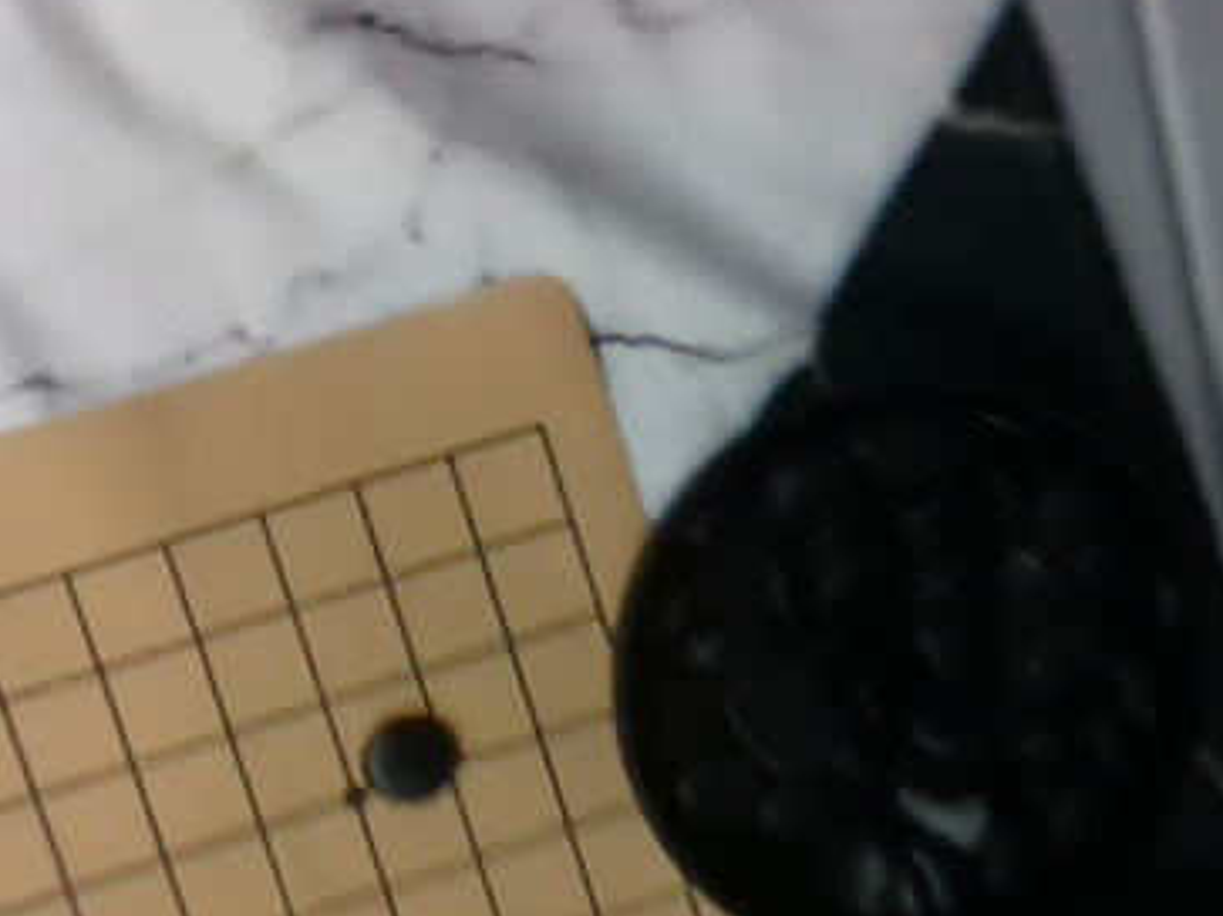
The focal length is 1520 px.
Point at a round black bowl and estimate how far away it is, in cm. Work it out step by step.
Location: (907, 688)
Endpoints: (618, 676), (1190, 676)
Size in the image = 1190 - 618 = 572 px
True size ≈ 12.4 cm
Depth = focal length * true size / size in the image = 1520 * 12.4 / 572 = 33.0 cm
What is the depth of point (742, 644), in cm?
32.7
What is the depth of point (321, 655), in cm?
35.5
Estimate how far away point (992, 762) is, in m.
0.333
